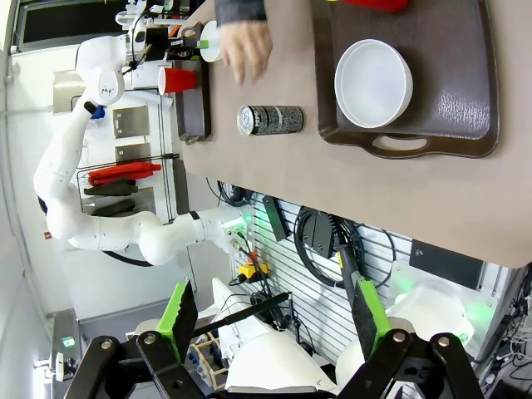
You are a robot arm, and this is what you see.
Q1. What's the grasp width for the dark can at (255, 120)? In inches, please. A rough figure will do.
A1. 2 inches

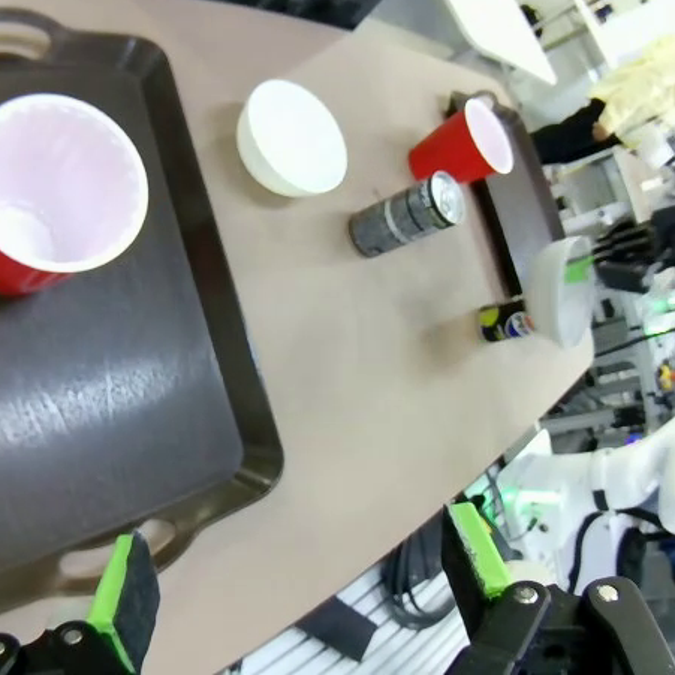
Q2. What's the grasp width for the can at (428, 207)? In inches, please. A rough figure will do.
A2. 2 inches

